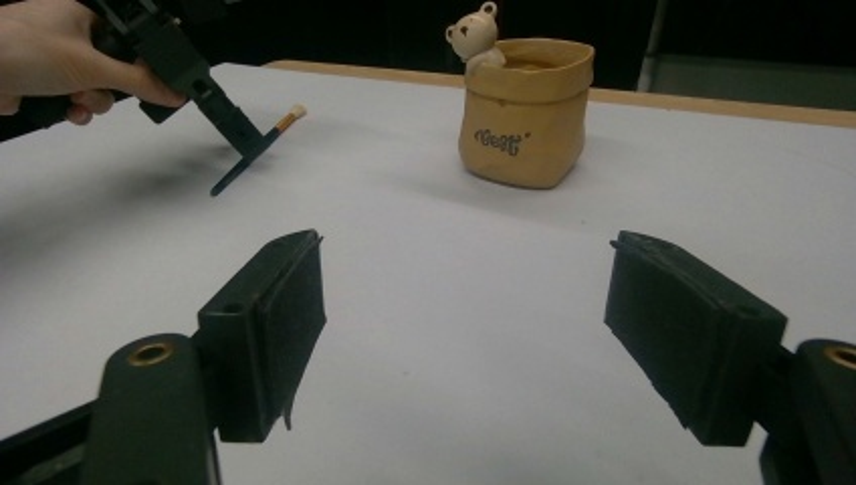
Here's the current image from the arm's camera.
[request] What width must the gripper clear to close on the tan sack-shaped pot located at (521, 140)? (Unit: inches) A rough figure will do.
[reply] 3
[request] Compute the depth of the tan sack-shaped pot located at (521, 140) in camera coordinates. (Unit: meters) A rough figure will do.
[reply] 0.27
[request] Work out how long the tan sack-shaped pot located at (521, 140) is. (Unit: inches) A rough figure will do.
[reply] 4
